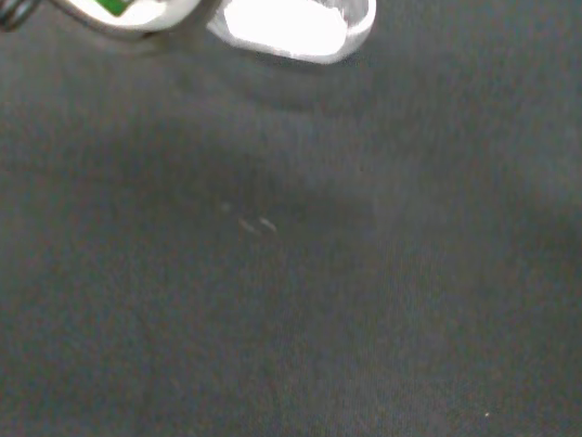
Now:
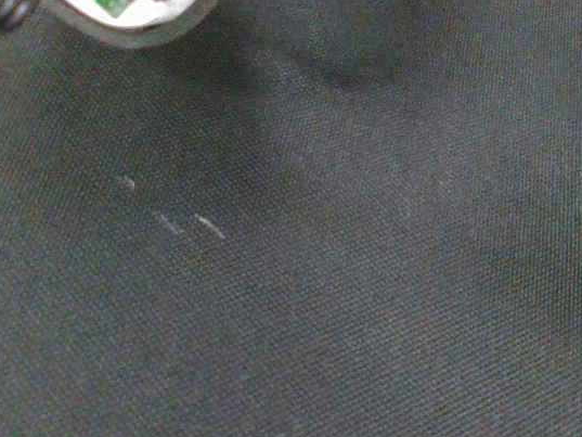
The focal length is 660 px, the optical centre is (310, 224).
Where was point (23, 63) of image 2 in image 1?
[163, 148]
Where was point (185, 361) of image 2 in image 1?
[262, 293]
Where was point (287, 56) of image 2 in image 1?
[303, 125]
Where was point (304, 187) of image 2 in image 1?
[317, 198]
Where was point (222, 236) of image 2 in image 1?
[275, 229]
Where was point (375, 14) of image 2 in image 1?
[353, 92]
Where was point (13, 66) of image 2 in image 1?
[158, 151]
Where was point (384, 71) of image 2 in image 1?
[360, 126]
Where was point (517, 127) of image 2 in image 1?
[442, 150]
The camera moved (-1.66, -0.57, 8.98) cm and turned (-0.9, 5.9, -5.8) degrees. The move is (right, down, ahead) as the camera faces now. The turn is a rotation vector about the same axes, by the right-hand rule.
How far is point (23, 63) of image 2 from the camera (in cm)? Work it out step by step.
Match in image 1: (163, 148)
Lens distortion: small
Corrected for the turn = (163, 148) rotated by (0.9, -5.9, 5.8) degrees = (99, 117)
Parallax in x = 99 - 23 = 76 px
Pixels from centre = 99 - 310 = -211 px
Depth = (focal length * move right - pixels from centre * move ahead) / parallax = (660 * (-1.66) - (-211) * 8.98) / 76 = (-1095.6 - (-1894.78)) / 76 = 799.18 / 76 = 10.5 cm
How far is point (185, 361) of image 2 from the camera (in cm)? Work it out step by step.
Match in image 1: (262, 293)
Lens distortion: small
Corrected for the turn = (262, 293) rotated by (0.9, -5.9, 5.8) degrees = (187, 275)
Parallax in y = 275 - 361 = -86 px
Pixels from centre = 275 - 224 = 51 px
Depth = (focal length * move down - pixels from centre * move ahead) / parallax = (660 * (-0.57) - 51 * 8.98) / (-86) = (-376.2 - 457.98) / (-86) = -834.18 / (-86) = 9.7 cm
